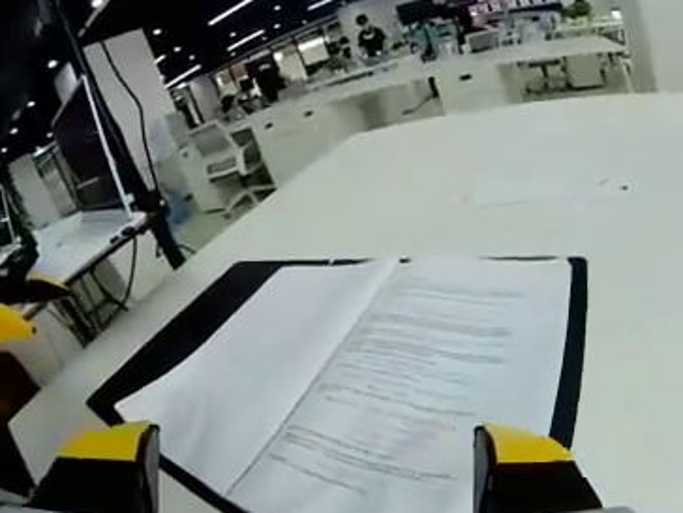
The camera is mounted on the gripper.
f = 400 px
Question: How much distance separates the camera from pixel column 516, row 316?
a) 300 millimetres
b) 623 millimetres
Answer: a

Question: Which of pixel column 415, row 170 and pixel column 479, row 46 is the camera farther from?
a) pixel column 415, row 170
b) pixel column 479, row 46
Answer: b

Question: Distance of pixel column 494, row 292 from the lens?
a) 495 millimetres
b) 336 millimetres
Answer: b

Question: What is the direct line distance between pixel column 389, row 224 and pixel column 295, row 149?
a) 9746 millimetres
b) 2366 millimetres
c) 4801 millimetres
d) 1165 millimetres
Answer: b

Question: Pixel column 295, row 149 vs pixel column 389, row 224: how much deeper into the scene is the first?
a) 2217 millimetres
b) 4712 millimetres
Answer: a

